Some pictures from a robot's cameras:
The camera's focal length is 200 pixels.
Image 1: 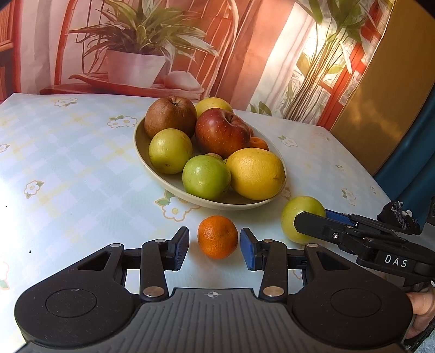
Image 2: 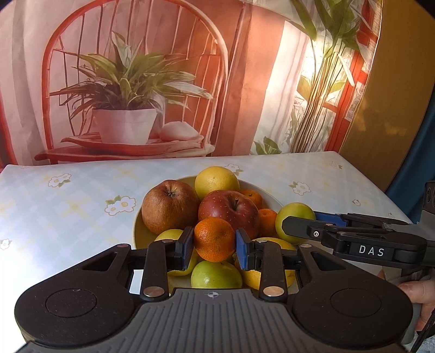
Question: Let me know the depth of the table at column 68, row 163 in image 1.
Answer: 18.4 cm

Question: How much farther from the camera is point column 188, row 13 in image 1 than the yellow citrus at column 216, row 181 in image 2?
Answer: 7.0 cm

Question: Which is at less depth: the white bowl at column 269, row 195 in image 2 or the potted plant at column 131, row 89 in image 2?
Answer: the white bowl

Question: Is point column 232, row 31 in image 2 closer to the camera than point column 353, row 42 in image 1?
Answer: yes

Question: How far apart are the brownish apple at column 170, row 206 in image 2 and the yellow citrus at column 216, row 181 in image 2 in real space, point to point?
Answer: 7.1 cm

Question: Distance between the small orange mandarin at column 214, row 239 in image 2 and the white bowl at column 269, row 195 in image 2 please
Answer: 16.1 cm

